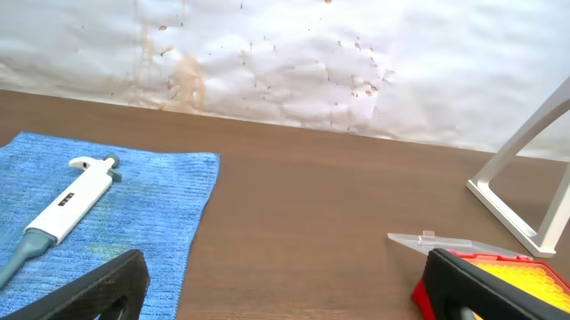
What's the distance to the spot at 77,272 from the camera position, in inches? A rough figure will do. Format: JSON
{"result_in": 10}
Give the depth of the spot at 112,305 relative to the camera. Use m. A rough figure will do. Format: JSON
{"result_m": 0.08}
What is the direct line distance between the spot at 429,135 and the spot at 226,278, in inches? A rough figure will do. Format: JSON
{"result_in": 23}
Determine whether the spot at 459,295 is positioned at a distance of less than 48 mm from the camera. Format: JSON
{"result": false}
